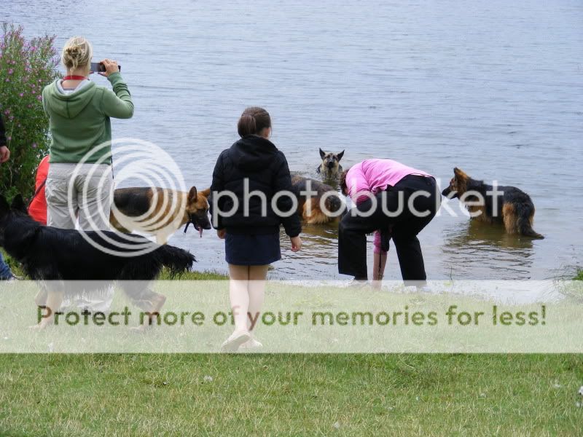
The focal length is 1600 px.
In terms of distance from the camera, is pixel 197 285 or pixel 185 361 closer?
pixel 185 361

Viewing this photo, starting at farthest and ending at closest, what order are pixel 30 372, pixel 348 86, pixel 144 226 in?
1. pixel 348 86
2. pixel 144 226
3. pixel 30 372

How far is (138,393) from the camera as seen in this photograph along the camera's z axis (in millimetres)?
9773

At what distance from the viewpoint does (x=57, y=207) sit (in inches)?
472

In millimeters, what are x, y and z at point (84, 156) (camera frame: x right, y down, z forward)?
(-1505, -452, 11586)

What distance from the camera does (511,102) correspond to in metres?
52.1

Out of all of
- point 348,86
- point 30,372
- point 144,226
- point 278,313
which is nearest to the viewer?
point 30,372

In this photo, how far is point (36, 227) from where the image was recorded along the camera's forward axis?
11258mm

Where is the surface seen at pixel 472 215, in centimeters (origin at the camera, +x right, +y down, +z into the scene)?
(292, -4, 2572)

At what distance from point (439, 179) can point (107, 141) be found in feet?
70.9

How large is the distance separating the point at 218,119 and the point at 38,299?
105 ft

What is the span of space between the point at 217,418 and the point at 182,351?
7.10 ft

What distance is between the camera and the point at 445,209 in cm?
2705

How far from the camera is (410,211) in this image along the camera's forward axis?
49.2 ft

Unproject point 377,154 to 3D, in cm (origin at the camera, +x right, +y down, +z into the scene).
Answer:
(208, -153, 3834)

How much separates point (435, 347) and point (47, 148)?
9103 millimetres

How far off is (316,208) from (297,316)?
38.2 feet

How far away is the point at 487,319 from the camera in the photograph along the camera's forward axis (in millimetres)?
13672

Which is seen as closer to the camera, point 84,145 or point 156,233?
point 84,145

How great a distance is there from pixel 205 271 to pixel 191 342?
786 centimetres

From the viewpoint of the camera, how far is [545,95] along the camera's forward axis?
176 feet

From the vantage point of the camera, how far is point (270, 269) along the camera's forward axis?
2011 centimetres

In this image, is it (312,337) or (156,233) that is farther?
(156,233)
